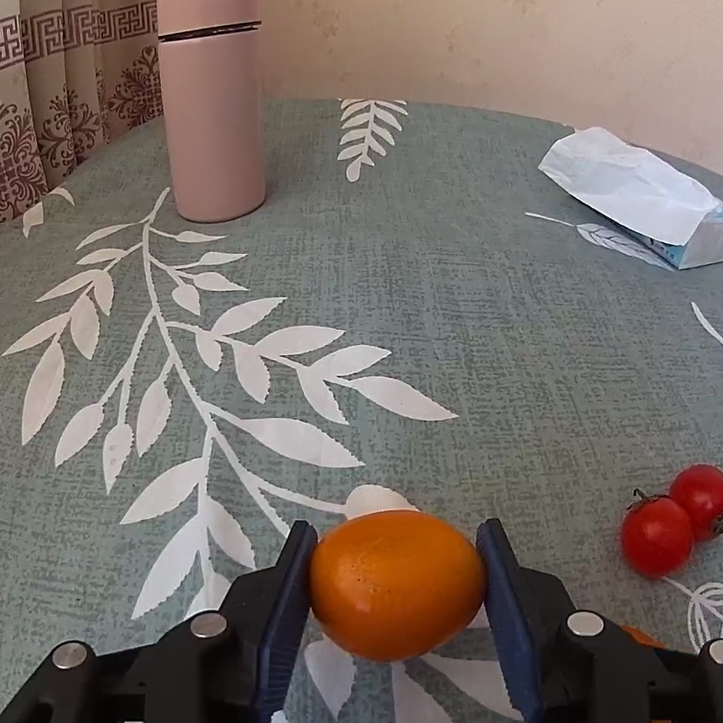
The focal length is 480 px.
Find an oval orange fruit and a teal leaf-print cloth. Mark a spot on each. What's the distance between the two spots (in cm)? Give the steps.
Oval orange fruit: pixel (398, 586), depth ~ 9.7 cm
Teal leaf-print cloth: pixel (402, 332), depth ~ 21.6 cm
Difference in the image plane ~ 7.2 cm
Depth difference = 21.6 - 9.7 = 11.9 cm
Straight-line distance = sqrt(difference in the image plane**2 + depth difference**2) = sqrt(7.2**2 + 11.9**2) = 13.9 cm
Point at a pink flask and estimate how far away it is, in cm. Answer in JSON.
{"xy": [214, 104], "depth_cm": 22.8}
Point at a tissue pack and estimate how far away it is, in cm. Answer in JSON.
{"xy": [645, 198], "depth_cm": 27.4}
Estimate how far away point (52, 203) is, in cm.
27.6
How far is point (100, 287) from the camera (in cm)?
21.3
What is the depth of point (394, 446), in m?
0.174
